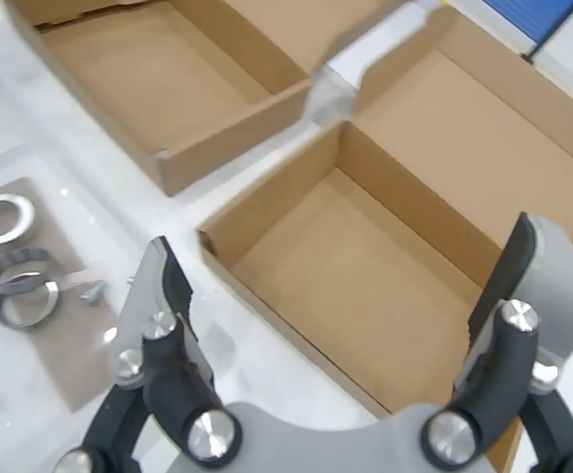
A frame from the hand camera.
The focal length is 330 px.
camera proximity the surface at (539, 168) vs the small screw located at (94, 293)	the small screw located at (94, 293)
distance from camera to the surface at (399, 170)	361 mm
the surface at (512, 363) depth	67 mm
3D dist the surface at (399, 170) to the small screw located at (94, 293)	330 mm
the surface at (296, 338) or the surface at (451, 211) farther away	the surface at (451, 211)
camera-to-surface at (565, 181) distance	379 mm
